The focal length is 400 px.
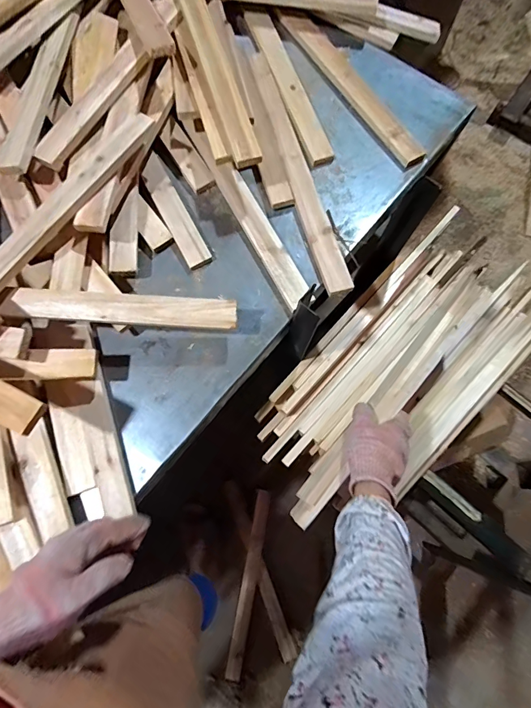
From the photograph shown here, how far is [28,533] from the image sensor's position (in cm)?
51.8

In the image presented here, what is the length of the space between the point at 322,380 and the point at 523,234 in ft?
3.59

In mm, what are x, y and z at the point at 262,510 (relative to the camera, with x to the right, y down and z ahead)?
(-9, 455, 1174)

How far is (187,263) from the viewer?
636mm

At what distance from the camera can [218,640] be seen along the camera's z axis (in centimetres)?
110.8

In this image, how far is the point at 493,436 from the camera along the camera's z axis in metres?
1.01

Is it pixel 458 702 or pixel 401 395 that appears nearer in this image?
pixel 401 395

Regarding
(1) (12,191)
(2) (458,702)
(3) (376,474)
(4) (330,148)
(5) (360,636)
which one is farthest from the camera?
(2) (458,702)

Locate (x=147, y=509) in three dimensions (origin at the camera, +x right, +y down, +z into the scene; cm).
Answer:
(-33.5, 44.1, 114.5)

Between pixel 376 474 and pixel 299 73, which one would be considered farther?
pixel 299 73

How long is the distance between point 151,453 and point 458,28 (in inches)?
77.89

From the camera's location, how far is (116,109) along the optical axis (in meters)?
0.62

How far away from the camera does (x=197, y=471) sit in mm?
1190

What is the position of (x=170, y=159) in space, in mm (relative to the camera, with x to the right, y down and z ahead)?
(-161, -327, 680)

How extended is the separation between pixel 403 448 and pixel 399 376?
0.367 feet

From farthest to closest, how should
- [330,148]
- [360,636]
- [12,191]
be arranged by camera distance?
[330,148], [12,191], [360,636]

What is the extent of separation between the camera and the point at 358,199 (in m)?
0.68

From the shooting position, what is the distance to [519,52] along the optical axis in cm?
147.9

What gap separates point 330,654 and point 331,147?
2.274 ft

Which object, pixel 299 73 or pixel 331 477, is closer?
pixel 331 477

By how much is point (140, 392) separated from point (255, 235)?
0.30m

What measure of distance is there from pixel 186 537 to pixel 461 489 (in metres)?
0.84

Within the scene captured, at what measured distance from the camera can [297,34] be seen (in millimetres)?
739
